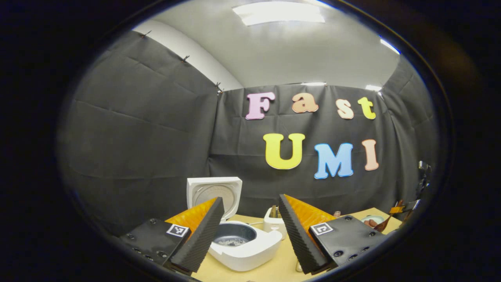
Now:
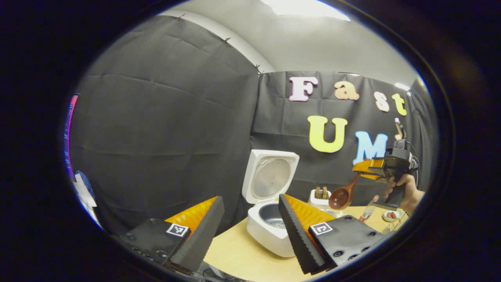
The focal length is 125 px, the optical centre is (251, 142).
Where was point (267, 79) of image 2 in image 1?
[225, 98]
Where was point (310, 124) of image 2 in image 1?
[266, 142]
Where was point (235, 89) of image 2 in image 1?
[190, 112]
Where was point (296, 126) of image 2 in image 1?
[252, 146]
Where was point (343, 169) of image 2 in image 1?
[304, 184]
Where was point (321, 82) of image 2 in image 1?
[279, 97]
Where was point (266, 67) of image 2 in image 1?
[230, 83]
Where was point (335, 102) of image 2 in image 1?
[292, 116]
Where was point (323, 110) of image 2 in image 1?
[279, 126]
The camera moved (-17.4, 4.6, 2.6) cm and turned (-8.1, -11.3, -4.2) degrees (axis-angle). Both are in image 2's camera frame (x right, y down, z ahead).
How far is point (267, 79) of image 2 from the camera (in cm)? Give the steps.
Match in image 1: (225, 98)
Lens distortion: too large to triangulate
Estimated depth ≈ 131.1 cm
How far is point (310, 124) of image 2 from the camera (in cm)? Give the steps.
Match in image 1: (266, 142)
Lens distortion: too large to triangulate
Estimated depth ≈ 98.9 cm
